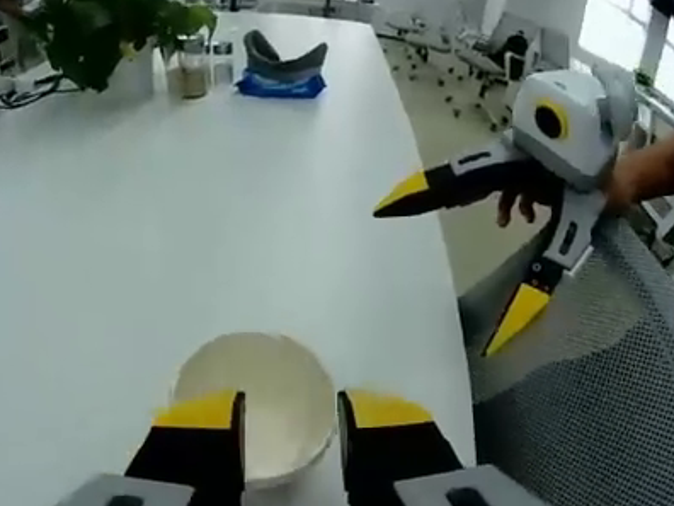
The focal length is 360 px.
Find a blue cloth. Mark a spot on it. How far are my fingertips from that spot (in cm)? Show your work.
Where the fingertips would meet: pixel (282, 361), depth ≈ 12.4 cm
Blue cloth: pixel (252, 86), depth ≈ 68.4 cm
Forward = object depth - fingertip depth = 68.4 - 12.4 = 56.0 cm
Right of the fingertips ≈ -7.1 cm
Down from the fingertips ≈ -32.4 cm
Straight-line distance = sqrt(forward^2 + right^2 + down^2) = sqrt(56.0^2 + (-7.1)^2 + (-32.4)^2) = 65.1 cm
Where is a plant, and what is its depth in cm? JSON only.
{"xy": [101, 14], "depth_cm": 47.0}
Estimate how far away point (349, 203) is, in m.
0.439
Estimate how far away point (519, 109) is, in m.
0.199
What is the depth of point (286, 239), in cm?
38.4
